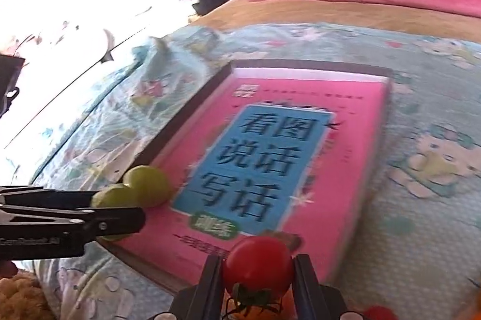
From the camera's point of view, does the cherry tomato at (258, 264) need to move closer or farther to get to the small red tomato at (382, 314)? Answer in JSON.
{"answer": "farther"}
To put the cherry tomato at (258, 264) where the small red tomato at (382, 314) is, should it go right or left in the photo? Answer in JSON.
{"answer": "right"}
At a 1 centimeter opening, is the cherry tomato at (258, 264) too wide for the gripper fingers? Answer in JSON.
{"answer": true}
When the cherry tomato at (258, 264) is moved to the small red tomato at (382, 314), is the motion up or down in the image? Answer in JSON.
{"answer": "down"}
